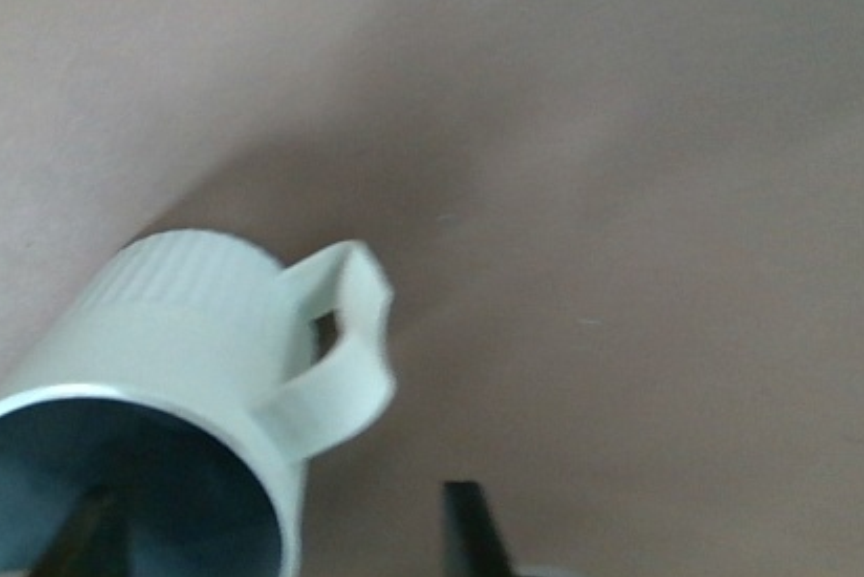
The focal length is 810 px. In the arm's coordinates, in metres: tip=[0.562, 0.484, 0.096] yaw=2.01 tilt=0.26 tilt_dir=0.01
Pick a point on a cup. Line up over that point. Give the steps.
Cup: pixel (179, 389)
Spot straight below the gripper: (287, 514)
Error right in the picture ≈ -0.021 m
Error up in the picture ≈ 0.026 m
Picture right, in the arm's axes = (cos(yaw), sin(yaw)) = (cos(2.01), sin(2.01)) = (-0.425, 0.905)
Picture up, in the arm's axes = (-sin(yaw), cos(yaw)) = (-0.905, -0.425)
Move = error right × picture right + error up × picture up = -0.021 × (-0.425, 0.905) + 0.026 × (-0.905, -0.425) = (-0.015, -0.030) m
Target = tip + move = (0.562, 0.484) + (-0.015, -0.030) = (0.547, 0.454) m
Length of the move = √((-0.015)² + (-0.030)²) = 0.034 m
Lined up already (within 0.02 m)? 0.034 ≥ 0.02, so no
